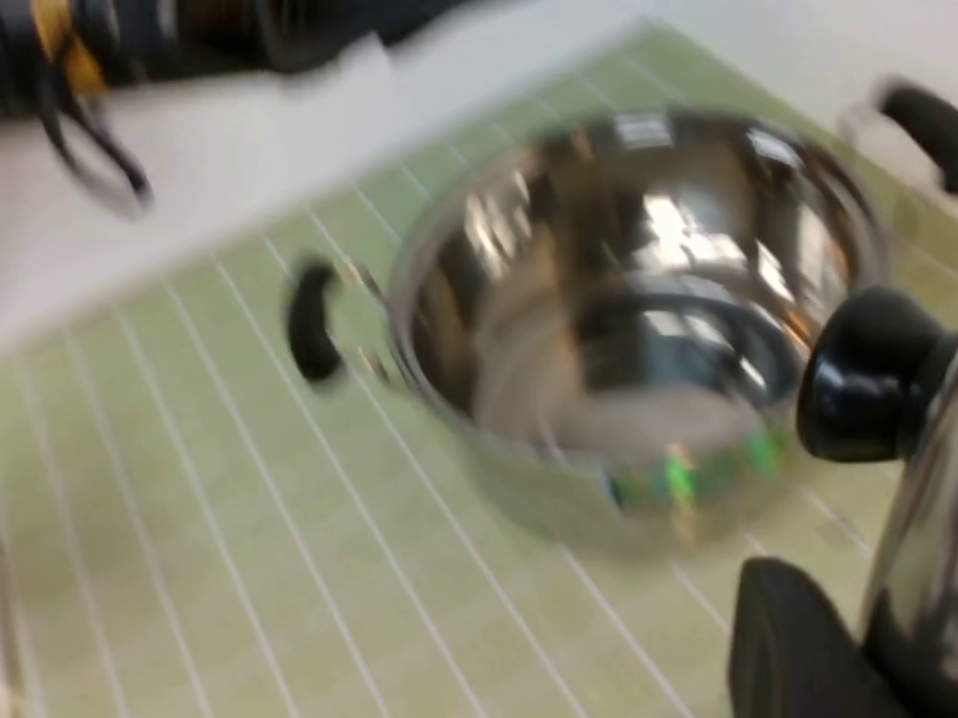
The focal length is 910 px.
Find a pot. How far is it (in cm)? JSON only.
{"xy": [606, 310], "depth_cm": 55.5}
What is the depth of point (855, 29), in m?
0.544
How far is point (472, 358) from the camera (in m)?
0.530
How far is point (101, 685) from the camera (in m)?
0.497
